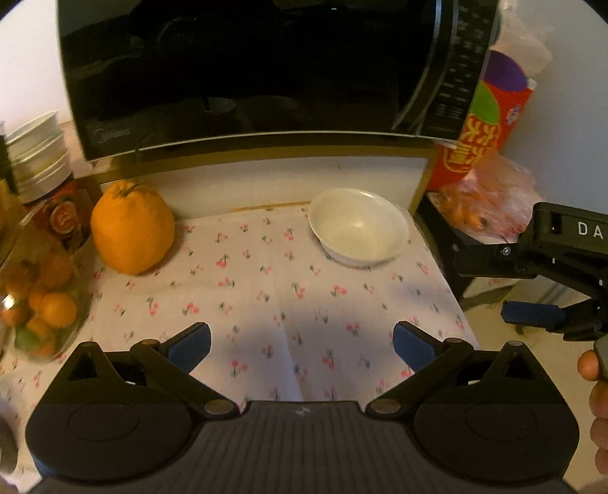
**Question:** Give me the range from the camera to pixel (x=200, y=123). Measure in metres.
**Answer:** 0.233 metres

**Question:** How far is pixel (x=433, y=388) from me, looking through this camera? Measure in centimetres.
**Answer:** 6.5 centimetres

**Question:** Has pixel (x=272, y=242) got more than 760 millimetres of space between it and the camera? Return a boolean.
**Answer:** false

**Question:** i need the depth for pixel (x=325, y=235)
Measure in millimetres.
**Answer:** 334 millimetres

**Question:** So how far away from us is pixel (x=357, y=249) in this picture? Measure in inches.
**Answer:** 13.1 inches

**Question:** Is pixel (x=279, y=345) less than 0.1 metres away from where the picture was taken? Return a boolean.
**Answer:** false

